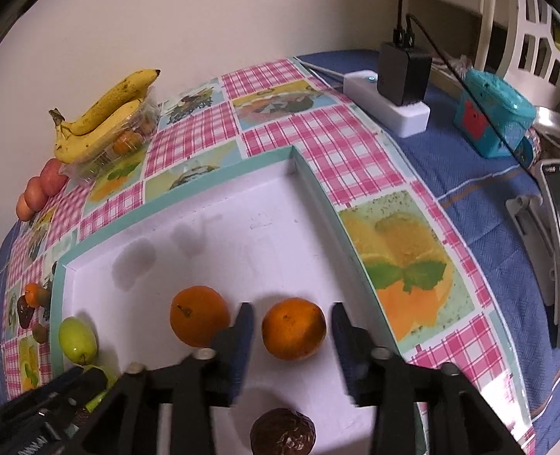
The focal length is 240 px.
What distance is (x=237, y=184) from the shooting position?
0.201 m

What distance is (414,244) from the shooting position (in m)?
0.157

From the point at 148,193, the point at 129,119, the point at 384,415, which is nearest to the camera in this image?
the point at 384,415

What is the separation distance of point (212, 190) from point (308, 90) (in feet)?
0.686

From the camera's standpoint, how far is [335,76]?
30.5 centimetres

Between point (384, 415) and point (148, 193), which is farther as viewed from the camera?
point (148, 193)

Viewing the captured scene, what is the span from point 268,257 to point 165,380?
0.115 meters

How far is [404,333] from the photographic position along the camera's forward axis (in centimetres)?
12.7

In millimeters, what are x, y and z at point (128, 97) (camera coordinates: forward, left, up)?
(270, 231, 204)

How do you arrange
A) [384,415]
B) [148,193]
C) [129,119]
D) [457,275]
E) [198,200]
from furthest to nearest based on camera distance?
[129,119] > [148,193] > [198,200] > [457,275] > [384,415]

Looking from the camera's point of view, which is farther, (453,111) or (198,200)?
(453,111)

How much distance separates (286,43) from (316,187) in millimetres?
382

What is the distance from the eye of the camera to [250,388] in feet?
0.407

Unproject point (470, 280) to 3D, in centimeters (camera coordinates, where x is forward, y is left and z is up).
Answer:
(13.2, -14.2, -3.6)

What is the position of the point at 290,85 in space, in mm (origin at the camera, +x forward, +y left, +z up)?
(310, -13, 213)

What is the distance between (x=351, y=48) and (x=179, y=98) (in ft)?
1.187

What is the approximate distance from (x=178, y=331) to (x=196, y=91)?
401 mm

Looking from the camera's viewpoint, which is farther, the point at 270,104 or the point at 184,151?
the point at 270,104

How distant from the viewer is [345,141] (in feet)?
0.702

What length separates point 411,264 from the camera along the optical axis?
14.9 centimetres

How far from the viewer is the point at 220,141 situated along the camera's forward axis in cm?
24.5

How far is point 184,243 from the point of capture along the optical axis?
19.1 cm

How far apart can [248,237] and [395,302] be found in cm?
11.7
